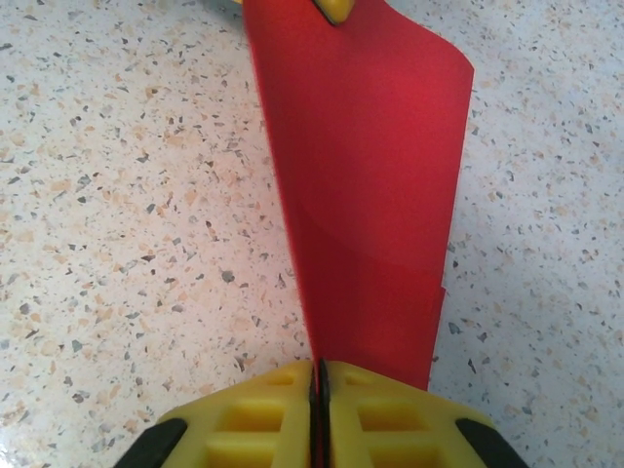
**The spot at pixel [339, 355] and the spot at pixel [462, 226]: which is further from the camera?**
The spot at pixel [462, 226]

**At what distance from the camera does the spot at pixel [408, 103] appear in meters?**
0.142 m

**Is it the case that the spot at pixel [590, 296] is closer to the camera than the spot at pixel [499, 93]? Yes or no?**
Yes

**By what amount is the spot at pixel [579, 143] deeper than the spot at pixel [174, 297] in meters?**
0.052 m

